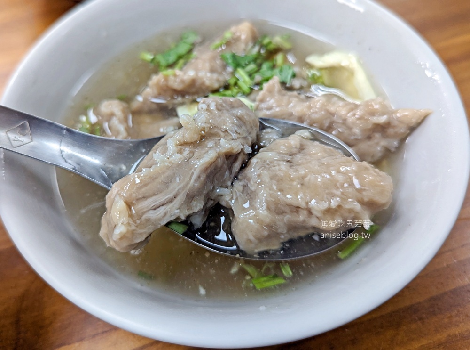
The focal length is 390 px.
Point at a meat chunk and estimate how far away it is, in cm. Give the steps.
Pixel: (342, 118)
Edges: (256, 98), (409, 132)
Span in pixels = sqrt((409 - 256)**2 + (132 - 98)**2) = 157 px
Actual span ~ 5.2 cm
Distance = focal length * actual span / span in pixels = 390 * 5.2 / 157 = 12.9 cm
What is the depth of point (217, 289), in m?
0.118
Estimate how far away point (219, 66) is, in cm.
15.7
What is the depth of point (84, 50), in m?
0.152
